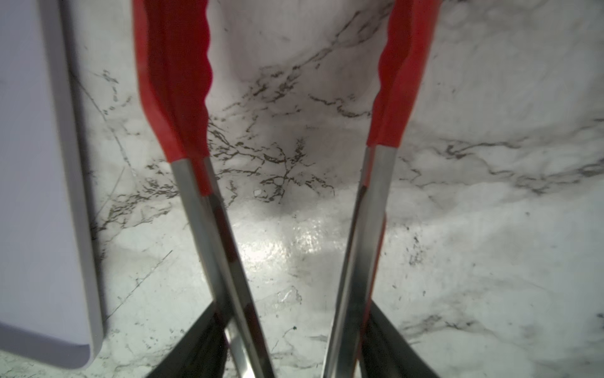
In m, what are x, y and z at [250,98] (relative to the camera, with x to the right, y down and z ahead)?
(-0.021, -0.038, 0.102)

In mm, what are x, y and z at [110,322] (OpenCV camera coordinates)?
(-140, 101, 162)

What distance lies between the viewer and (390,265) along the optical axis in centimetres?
12.1

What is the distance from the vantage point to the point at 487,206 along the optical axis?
0.105m

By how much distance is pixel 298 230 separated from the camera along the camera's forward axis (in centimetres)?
12.0

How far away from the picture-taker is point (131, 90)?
0.107 metres

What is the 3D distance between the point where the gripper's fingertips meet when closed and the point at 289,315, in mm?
57

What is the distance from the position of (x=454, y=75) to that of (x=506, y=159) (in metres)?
0.045

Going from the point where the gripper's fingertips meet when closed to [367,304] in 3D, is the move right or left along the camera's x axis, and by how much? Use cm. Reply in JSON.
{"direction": "right", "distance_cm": 2.5}

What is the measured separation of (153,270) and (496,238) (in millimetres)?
203

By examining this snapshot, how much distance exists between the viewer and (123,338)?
16.7 centimetres

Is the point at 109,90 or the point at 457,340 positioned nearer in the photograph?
the point at 109,90

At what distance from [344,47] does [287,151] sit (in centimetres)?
5.0

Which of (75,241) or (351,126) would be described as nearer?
(351,126)

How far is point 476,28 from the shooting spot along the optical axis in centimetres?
8.4

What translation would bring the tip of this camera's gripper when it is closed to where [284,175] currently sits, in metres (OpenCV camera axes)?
(-0.004, -0.053, 0.017)

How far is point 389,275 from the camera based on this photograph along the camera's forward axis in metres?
0.123

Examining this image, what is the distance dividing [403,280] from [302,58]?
0.408ft

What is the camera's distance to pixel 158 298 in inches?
5.87

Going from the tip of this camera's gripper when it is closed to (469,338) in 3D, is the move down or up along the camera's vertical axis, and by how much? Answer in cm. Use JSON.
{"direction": "down", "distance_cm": 4.0}

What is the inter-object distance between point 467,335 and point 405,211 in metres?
0.090

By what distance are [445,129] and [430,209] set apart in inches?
1.49

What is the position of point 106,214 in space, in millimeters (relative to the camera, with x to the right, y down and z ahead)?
(-117, 19, 132)

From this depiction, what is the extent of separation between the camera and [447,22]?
0.085 m

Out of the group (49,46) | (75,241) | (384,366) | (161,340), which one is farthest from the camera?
(161,340)

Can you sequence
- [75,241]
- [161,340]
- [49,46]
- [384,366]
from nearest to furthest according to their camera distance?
[384,366] < [49,46] < [75,241] < [161,340]
